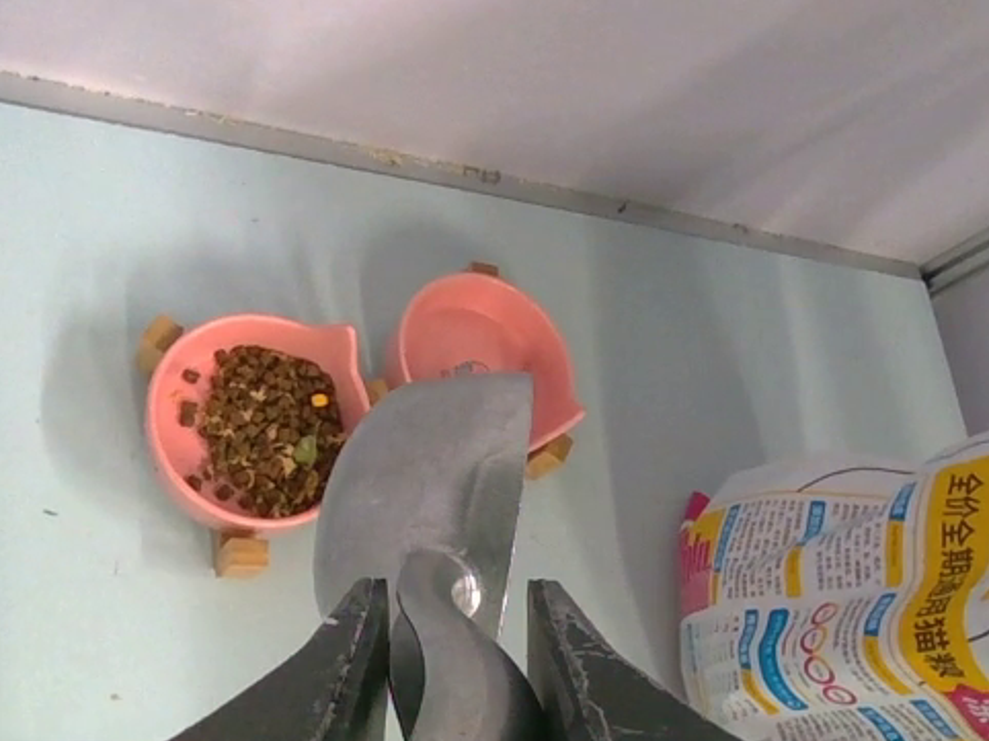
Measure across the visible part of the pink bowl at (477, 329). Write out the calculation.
Physical size ≈ 12.4 cm
Edges: (404, 315), (573, 389)
Size in pixels = √((573 - 404)² + (389 - 315)²) = 184 px
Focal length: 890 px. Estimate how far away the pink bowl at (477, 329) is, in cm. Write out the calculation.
Depth = focal length · physical size / size in pixels = 890 · 12.4 / 184 = 60.0 cm
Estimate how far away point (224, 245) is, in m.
0.576
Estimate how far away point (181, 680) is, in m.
0.487
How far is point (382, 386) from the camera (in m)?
0.548
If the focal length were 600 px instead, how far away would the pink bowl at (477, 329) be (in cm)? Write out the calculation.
Depth = focal length · physical size / size in pixels = 600 · 12.4 / 184 = 40.4 cm
